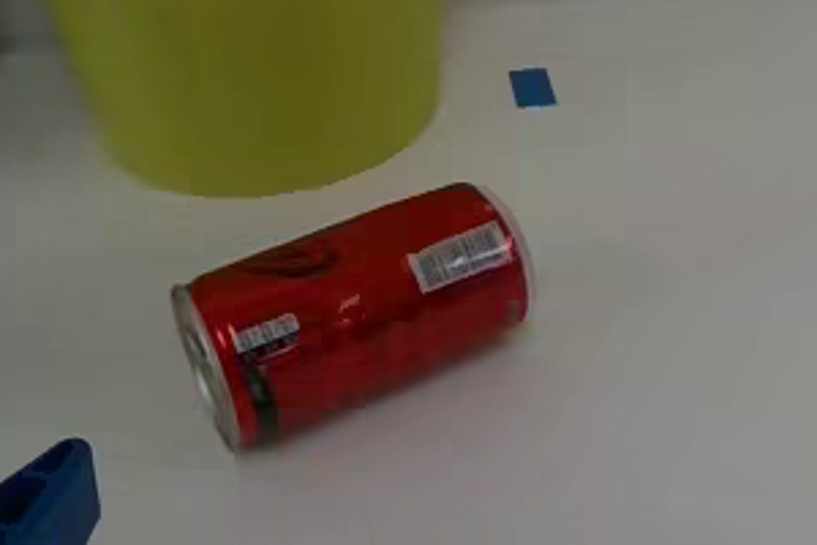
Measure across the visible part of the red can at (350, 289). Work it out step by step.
Physical span ≈ 5.5 cm
Edges: (326, 230), (391, 392)
Apparent span = √((391 − 326)² + (392 − 230)²) = 175 px
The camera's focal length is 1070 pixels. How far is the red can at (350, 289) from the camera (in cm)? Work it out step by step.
Depth = focal length × physical span ÷ apparent span = 1070 × 5.5 ÷ 175 = 33.6 cm
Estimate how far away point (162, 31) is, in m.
0.404
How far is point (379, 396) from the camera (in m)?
0.346
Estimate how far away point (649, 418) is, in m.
0.334
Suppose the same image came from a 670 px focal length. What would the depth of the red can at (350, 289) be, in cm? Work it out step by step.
Depth = focal length × physical span ÷ apparent span = 670 × 5.5 ÷ 175 = 21.1 cm
